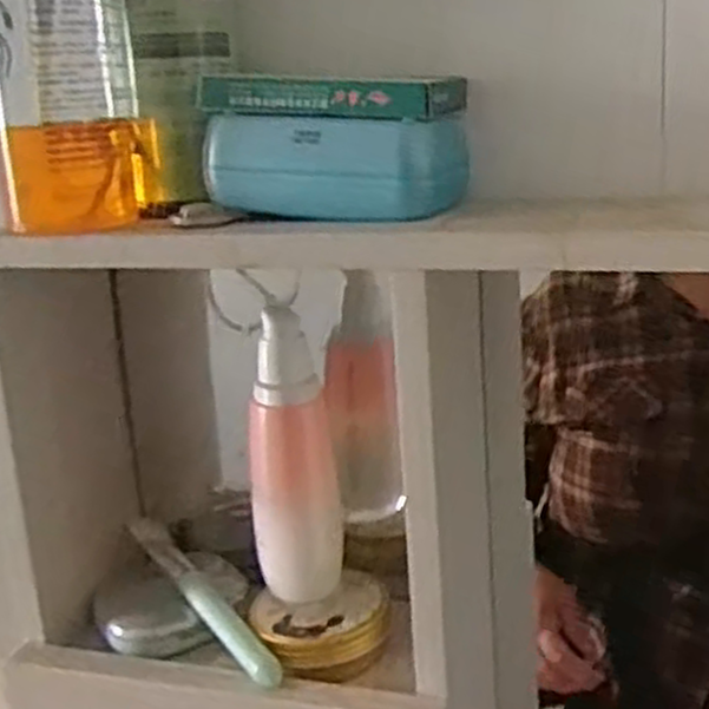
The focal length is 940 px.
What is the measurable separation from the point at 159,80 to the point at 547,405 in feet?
1.998

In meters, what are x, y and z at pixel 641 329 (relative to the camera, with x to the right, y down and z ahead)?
(0.283, -0.024, 0.909)

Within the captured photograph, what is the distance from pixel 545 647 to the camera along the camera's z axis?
2.799 ft

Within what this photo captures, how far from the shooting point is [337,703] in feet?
1.418

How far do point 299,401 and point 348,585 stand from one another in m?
0.121

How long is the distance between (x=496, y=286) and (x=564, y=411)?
0.493m

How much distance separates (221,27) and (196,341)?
0.216 m

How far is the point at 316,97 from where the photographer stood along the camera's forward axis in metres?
0.402

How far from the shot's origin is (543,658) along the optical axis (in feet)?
2.770

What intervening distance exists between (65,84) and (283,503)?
21.1 cm

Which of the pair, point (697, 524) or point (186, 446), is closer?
point (186, 446)

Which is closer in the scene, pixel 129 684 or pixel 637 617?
pixel 129 684

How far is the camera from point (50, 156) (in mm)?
424

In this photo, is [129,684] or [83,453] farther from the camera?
[83,453]

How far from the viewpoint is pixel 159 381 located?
1.884 feet

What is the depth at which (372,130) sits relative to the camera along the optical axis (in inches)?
15.37

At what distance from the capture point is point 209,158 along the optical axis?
0.421m

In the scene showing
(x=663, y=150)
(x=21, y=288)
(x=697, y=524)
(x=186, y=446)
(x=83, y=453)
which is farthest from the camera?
(x=697, y=524)

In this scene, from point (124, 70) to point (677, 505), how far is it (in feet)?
2.170

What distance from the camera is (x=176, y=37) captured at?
0.438 m

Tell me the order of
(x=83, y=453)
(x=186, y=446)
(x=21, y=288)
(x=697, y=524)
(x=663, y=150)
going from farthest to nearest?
1. (x=697, y=524)
2. (x=186, y=446)
3. (x=83, y=453)
4. (x=21, y=288)
5. (x=663, y=150)

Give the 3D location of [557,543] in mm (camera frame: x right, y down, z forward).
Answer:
(208, 192, 960)

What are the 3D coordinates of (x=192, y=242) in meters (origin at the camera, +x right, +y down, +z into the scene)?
(-0.066, -0.046, 0.394)
